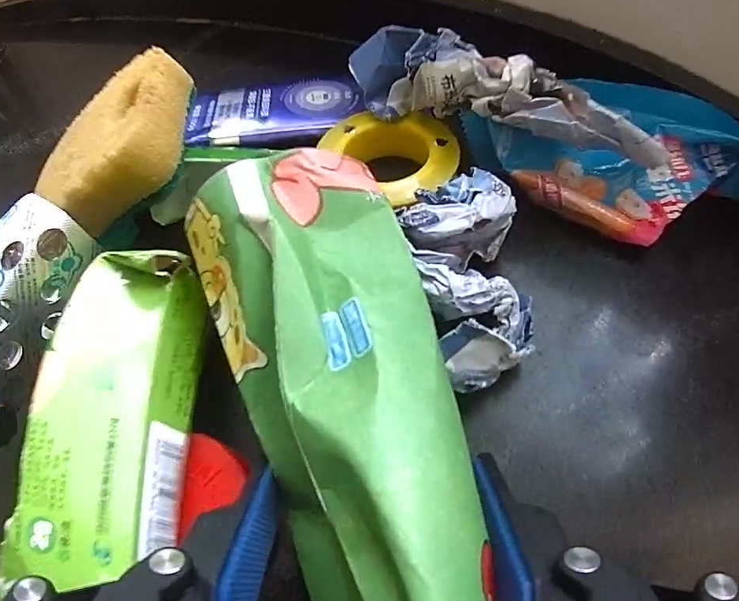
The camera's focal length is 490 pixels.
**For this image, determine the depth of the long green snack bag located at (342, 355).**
about 0.097 metres

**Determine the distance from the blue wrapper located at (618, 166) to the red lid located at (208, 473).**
about 0.183 metres

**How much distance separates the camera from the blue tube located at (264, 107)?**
about 0.205 metres

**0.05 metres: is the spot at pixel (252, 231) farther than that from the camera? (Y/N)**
Y

